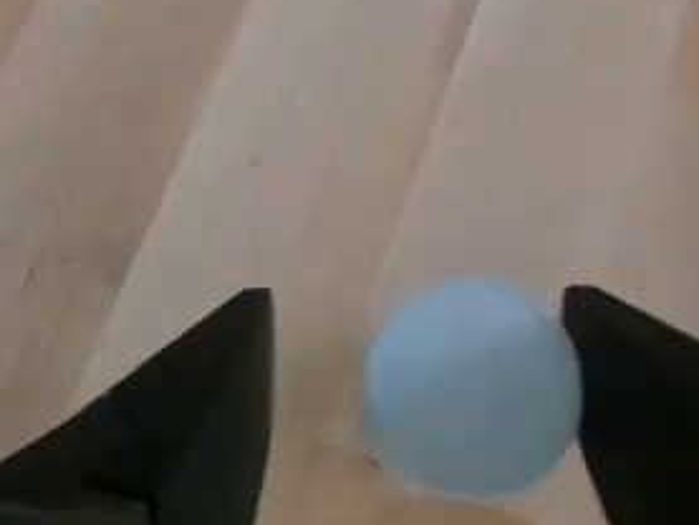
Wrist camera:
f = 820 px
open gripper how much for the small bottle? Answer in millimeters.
25
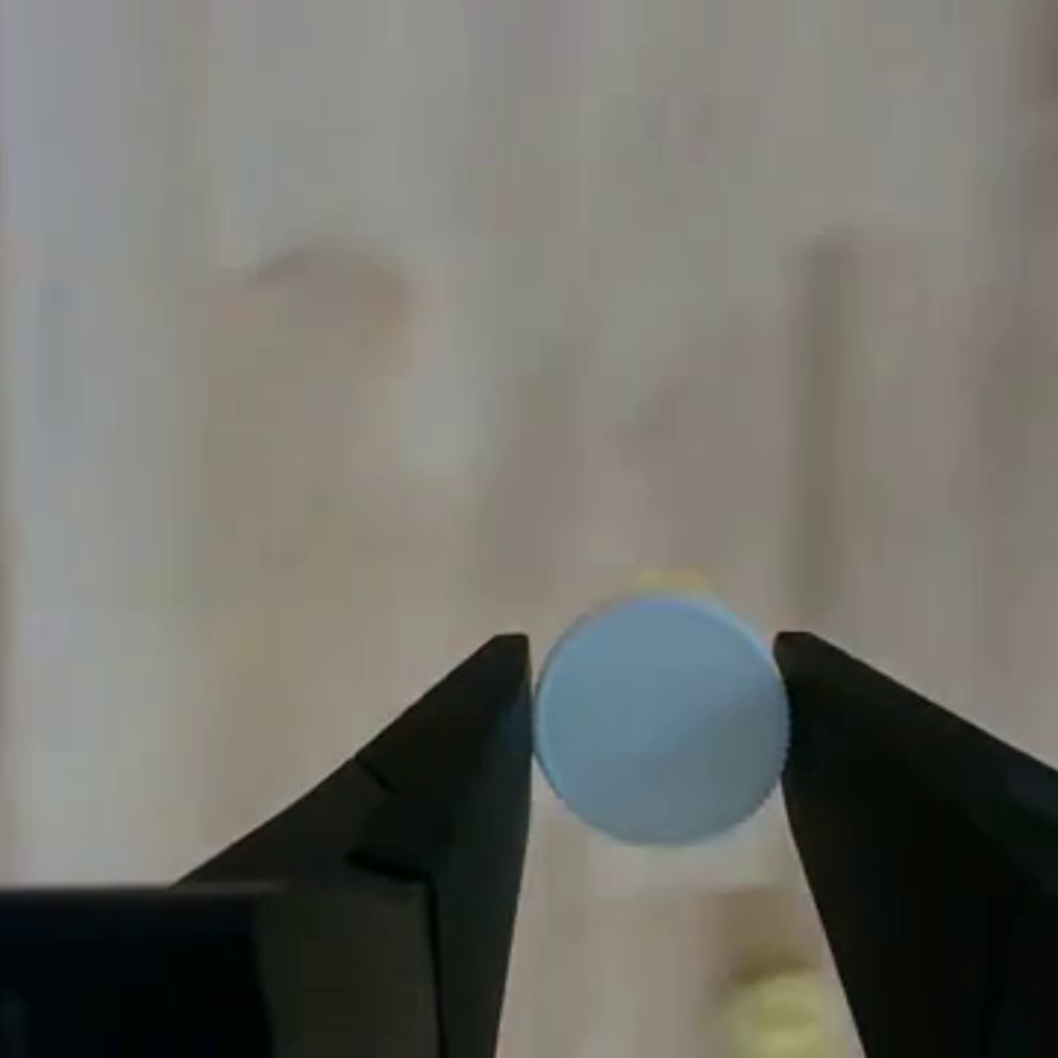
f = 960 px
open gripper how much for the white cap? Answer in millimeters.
27
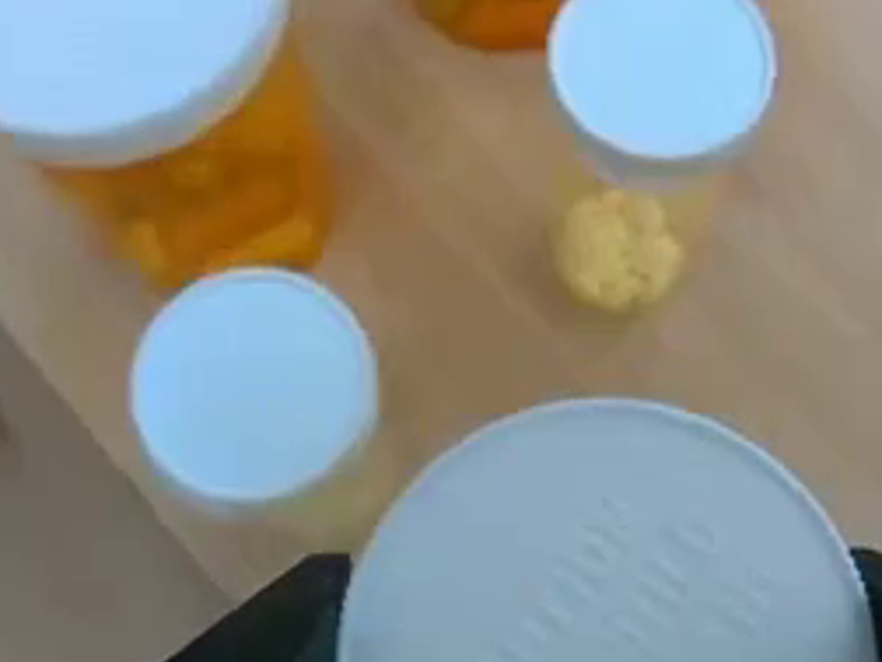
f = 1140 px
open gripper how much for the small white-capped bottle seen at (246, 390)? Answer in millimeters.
26
